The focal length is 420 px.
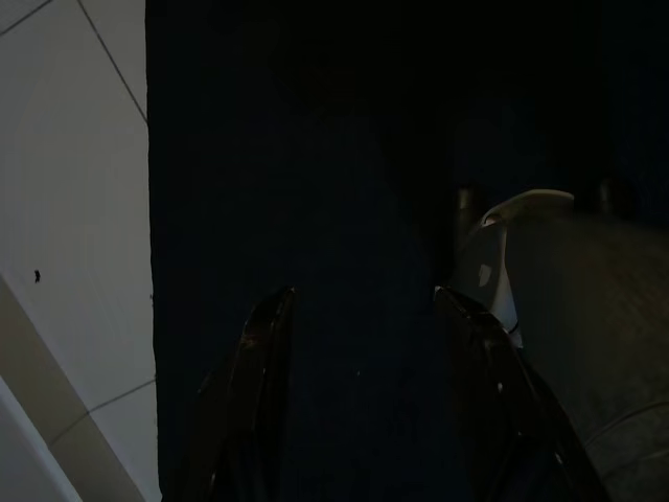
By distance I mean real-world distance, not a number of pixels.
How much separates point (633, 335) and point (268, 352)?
3.80 inches

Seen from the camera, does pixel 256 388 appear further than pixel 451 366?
No

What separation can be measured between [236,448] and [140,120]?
70.9 centimetres

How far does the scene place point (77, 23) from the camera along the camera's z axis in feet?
2.120

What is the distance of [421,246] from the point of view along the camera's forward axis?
59.9 centimetres

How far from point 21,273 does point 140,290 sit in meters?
0.206

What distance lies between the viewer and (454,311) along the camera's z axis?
3.89 inches

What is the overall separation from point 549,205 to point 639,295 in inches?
7.29

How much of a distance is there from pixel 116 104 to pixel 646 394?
75.6 cm

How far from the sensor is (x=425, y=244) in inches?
23.55

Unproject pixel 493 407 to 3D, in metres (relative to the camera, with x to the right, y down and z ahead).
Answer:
(0.028, 0.028, 0.075)

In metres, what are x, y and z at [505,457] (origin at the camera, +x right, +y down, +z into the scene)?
(0.029, 0.035, 0.071)

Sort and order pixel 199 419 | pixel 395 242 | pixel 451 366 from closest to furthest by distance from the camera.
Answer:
pixel 199 419, pixel 451 366, pixel 395 242

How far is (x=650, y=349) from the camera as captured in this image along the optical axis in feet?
0.346

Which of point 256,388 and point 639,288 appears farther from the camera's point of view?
point 639,288

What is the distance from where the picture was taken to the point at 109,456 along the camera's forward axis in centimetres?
70.6

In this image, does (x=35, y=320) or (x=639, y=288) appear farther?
(x=35, y=320)

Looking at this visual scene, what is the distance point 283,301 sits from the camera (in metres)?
0.097

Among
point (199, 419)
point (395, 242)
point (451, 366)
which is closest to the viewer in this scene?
point (199, 419)

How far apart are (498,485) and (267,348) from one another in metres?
0.049

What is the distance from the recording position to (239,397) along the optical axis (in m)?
0.071

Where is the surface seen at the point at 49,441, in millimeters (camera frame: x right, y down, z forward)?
(-435, 290, 631)

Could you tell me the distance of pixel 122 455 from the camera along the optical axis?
2.344 ft
